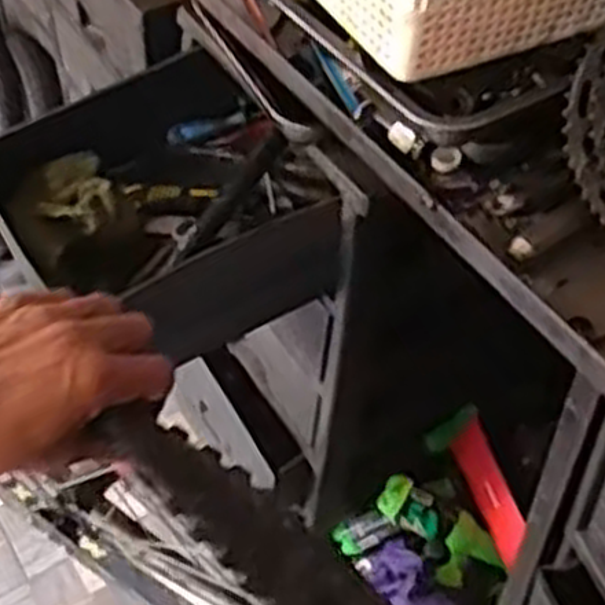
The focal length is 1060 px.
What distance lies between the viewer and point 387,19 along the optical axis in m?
0.686

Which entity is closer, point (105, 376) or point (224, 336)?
point (105, 376)

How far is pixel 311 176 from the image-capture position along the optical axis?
1.180 metres

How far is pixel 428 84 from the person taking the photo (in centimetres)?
72.6

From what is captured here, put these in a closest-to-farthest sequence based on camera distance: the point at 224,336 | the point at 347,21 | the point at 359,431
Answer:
the point at 347,21
the point at 224,336
the point at 359,431

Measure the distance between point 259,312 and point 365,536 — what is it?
522 mm

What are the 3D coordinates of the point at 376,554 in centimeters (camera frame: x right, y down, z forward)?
(9.5, 33.4, 143.9)

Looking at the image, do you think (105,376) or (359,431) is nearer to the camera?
(105,376)

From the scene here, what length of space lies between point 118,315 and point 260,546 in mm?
148

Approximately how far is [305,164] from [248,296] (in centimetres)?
21.9

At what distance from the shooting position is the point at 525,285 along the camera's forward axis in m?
0.766

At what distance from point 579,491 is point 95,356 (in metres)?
0.496

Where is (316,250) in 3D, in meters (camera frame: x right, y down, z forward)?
(0.013, -0.050, 1.021)

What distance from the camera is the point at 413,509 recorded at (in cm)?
137.5

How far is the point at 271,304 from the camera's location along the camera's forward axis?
1052 millimetres

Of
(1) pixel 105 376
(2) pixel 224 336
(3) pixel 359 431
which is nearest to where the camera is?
(1) pixel 105 376

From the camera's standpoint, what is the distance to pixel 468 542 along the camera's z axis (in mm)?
1388

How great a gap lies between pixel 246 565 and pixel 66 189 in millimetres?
632

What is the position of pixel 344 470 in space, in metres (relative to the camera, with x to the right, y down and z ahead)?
(0.052, 0.217, 1.389)

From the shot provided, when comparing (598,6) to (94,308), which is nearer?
(94,308)

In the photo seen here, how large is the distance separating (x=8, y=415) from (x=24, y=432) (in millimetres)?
12

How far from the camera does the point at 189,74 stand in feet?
3.829

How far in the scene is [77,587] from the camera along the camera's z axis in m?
1.507
